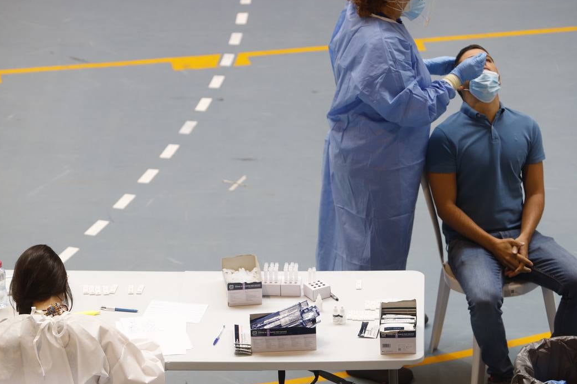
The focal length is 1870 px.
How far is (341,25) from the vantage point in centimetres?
894

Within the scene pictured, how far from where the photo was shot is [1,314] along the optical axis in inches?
296

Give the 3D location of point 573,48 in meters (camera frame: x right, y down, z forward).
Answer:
(2.23, -1.13, 14.59)

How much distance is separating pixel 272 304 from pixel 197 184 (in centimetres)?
452

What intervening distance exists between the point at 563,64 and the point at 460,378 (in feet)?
18.8

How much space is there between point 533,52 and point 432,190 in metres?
5.92

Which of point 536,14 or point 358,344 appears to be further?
point 536,14

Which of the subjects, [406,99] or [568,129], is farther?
[568,129]

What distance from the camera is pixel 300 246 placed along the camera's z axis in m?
11.0

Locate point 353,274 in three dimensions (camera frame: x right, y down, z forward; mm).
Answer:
(284, 359, 8111)

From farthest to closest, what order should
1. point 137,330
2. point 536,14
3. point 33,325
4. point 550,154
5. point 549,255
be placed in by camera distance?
1. point 536,14
2. point 550,154
3. point 549,255
4. point 137,330
5. point 33,325

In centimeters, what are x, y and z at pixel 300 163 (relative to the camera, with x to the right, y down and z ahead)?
(8, -19, 1250)

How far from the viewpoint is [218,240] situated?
36.6ft

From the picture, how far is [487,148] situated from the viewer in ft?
28.6

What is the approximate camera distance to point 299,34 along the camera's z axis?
50.5ft

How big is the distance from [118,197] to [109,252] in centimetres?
104

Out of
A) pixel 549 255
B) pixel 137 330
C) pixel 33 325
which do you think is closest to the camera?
pixel 33 325

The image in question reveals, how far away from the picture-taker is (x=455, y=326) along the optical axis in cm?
980

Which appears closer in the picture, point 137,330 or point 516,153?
point 137,330

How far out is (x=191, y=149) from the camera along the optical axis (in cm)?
1281

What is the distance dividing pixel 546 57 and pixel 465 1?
173 cm

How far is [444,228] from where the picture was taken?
30.0 ft

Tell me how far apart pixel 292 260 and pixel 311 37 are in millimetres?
4899
